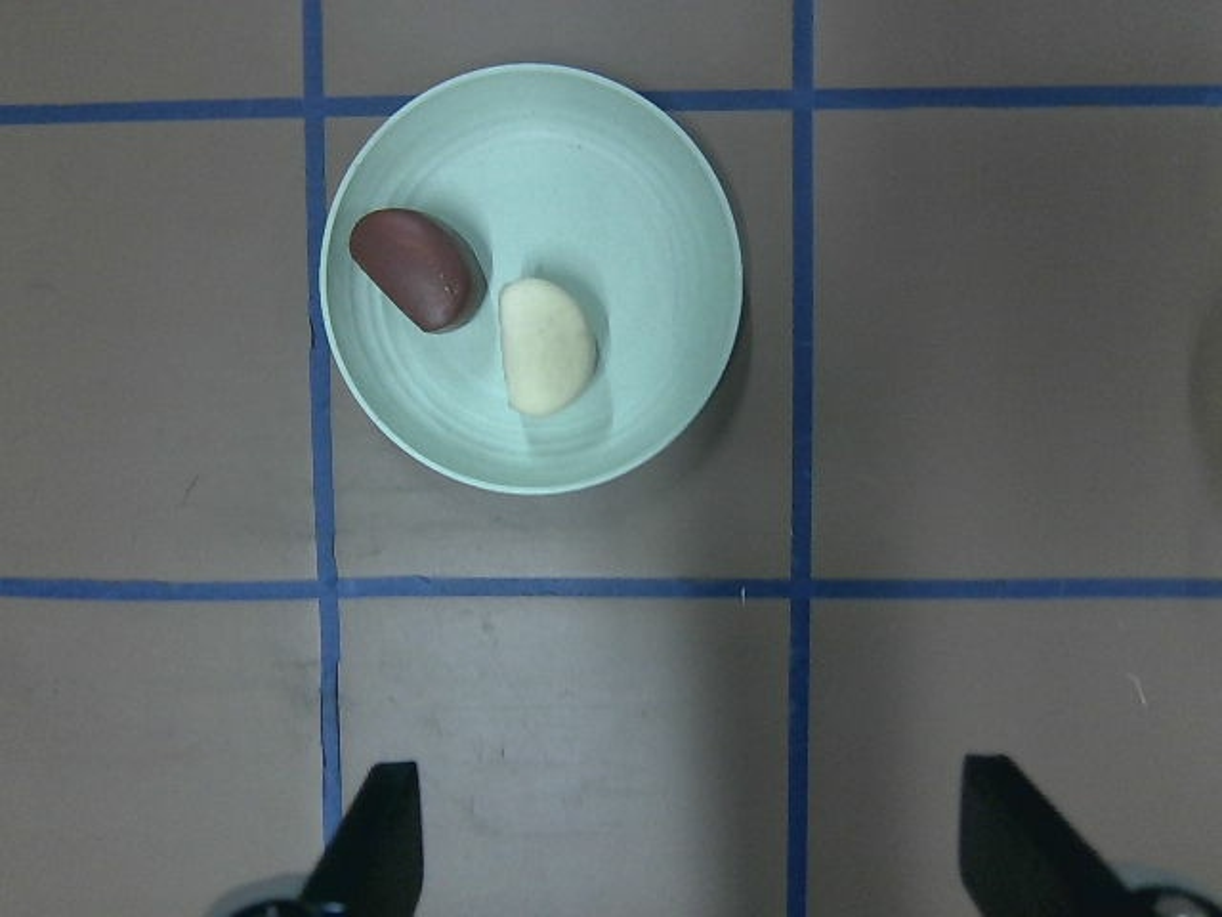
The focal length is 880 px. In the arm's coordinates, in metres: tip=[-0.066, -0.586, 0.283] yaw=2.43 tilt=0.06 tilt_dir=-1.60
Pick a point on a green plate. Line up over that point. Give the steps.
Green plate: at (569, 182)
Where the gripper would land: (664, 542)
Offset right in the picture ≈ -0.046 m
Offset up in the picture ≈ 0.181 m
Picture right, in the arm's axes = (cos(yaw), sin(yaw)) = (cos(2.43), sin(2.43)) = (-0.757, 0.653)
Picture up, in the arm's axes = (-sin(yaw), cos(yaw)) = (-0.653, -0.757)
Move = offset right · picture right + offset up · picture up = -0.046 · (-0.757, 0.653) + 0.181 · (-0.653, -0.757) = (-0.083, -0.167) m
Target = tip + move = (-0.066, -0.586) + (-0.083, -0.167) = (-0.149, -0.753) m
Distance to move = √((-0.083)² + (-0.167)²) = 0.186 m
Lined up to begin with (within 0.02 m)? 0.186 ≥ 0.02, so no
